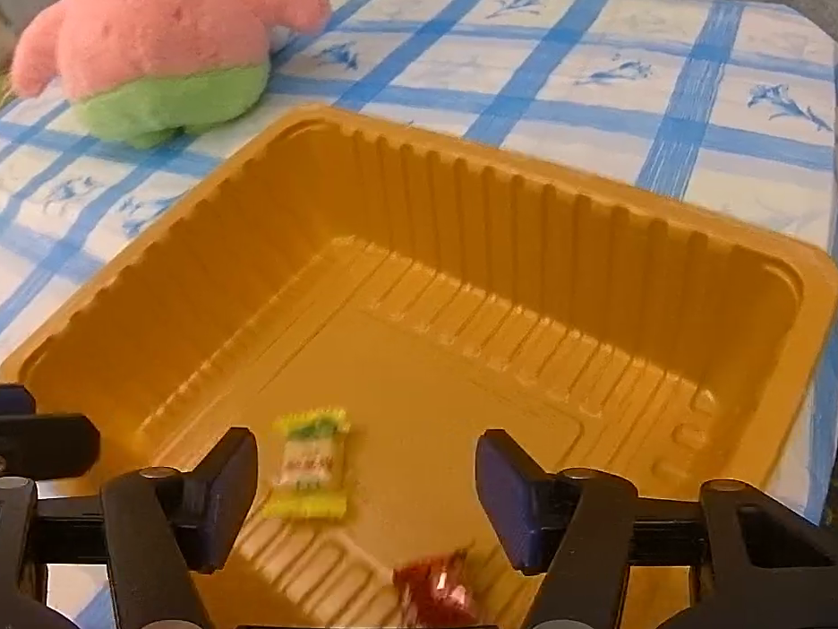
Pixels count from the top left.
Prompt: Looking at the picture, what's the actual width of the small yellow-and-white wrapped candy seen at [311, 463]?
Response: About 2.6cm

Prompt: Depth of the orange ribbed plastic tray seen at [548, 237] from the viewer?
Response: About 26.1cm

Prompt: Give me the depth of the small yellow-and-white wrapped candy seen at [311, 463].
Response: About 25.5cm

